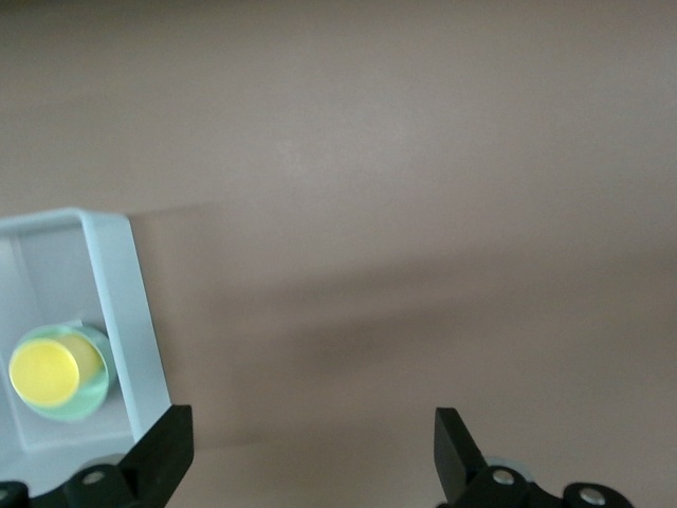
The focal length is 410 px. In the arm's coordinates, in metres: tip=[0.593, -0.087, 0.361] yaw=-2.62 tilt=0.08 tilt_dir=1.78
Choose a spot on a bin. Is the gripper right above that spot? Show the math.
Bin: at (119, 301)
Where the gripper would land: (340, 260)
Gap right in the image ≈ -0.238 m
Gap up in the image ≈ -0.025 m
Image right, in the arm's axes = (cos(yaw), sin(yaw)) = (cos(-2.62), sin(-2.62)) = (-0.867, -0.498)
Image up, in the arm's axes = (-sin(yaw), cos(yaw)) = (0.498, -0.867)
Move = gap right · image right + gap up · image up = -0.238 · (-0.867, -0.498) + (-0.025) · (0.498, -0.867) = (0.194, 0.140) m
Goal = tip + move = (0.593, -0.087) + (0.194, 0.140) = (0.787, 0.053) m
Length of the move = √(0.194² + 0.140²) = 0.239 m
Lined up (within 0.02 m)? 0.239 ≥ 0.02, so no
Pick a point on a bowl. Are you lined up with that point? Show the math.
Bowl: at (97, 380)
Where the gripper would land: (340, 260)
Gap right in the image ≈ -0.298 m
Gap up in the image ≈ -0.135 m
Image right, in the arm's axes = (cos(yaw), sin(yaw)) = (cos(-2.62), sin(-2.62)) = (-0.867, -0.498)
Image up, in the arm's axes = (-sin(yaw), cos(yaw)) = (0.498, -0.867)
Move = gap right · image right + gap up · image up = -0.298 · (-0.867, -0.498) + (-0.135) · (0.498, -0.867) = (0.191, 0.265) m
Goal = tip + move = (0.593, -0.087) + (0.191, 0.265) = (0.784, 0.178) m
Length of the move = √(0.191² + 0.265²) = 0.327 m
Lined up (within 0.02 m)? 0.327 ≥ 0.02, so no
